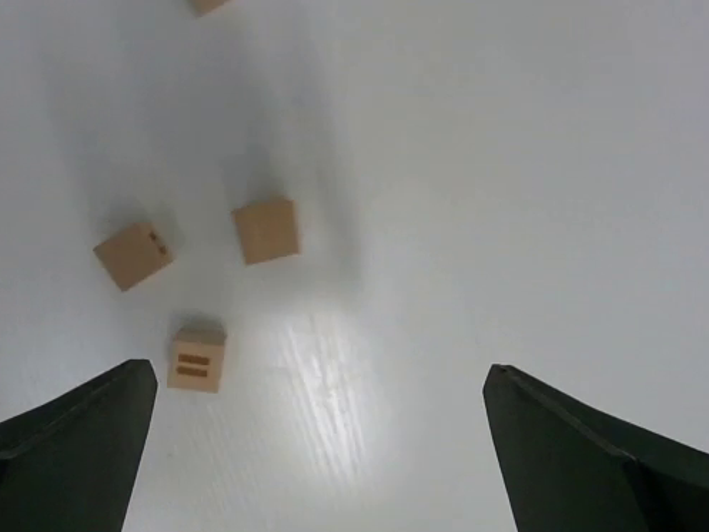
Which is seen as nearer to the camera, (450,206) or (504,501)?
(450,206)

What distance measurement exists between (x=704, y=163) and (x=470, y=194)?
0.165 metres

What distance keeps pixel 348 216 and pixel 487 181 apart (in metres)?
0.092

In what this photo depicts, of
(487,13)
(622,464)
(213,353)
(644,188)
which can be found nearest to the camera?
(622,464)

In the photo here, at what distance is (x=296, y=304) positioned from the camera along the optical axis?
1.166 feet

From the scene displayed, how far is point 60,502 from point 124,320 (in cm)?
26.1

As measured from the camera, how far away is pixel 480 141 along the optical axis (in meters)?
0.365

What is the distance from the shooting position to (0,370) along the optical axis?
0.328m

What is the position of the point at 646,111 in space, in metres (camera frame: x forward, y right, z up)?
(0.382, 0.192, 0.101)

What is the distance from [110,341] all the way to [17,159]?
120mm

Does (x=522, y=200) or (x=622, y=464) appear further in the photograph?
(x=522, y=200)

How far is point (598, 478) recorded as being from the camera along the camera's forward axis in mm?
89

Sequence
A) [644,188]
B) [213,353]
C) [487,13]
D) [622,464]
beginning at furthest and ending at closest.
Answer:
[644,188], [487,13], [213,353], [622,464]

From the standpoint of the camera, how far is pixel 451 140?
0.362m

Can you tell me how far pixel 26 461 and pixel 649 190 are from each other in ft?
1.318

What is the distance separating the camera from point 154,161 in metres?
0.333

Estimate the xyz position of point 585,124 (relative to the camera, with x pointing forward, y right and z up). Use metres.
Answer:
(0.376, 0.149, 0.091)

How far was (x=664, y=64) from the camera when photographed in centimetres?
38.0

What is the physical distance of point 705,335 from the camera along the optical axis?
0.406 metres

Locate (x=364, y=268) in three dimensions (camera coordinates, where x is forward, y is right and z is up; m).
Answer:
(0.360, 0.006, -0.002)

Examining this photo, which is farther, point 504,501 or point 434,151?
point 504,501

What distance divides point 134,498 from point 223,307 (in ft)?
0.457

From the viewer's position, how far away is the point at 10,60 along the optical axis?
12.39 inches
